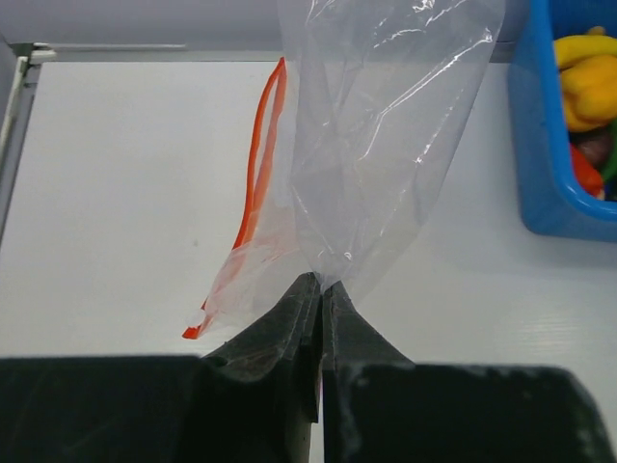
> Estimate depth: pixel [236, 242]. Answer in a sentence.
Seen from the camera, pixel [236, 242] lies at a depth of 44.6 centimetres.
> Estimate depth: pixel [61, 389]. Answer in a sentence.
Seen from the camera, pixel [61, 389] lies at a depth of 3.3 centimetres.
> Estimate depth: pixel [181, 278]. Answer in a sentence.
Seen from the camera, pixel [181, 278] lies at a depth of 43.3 centimetres.
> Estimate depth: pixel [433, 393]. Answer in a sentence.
Seen from the camera, pixel [433, 393] lies at a depth of 3.1 centimetres.
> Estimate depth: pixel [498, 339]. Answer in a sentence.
Seen from the camera, pixel [498, 339] lies at a depth of 41.3 centimetres.
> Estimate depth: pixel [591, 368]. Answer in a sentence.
Seen from the camera, pixel [591, 368] lies at a depth of 40.2 centimetres.
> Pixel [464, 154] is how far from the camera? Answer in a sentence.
Looking through the camera, pixel [464, 154] is about 49.4 centimetres away.
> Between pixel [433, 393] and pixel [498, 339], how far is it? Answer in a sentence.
The vector from pixel [498, 339] to pixel [433, 393] has a length of 43.5 centimetres.
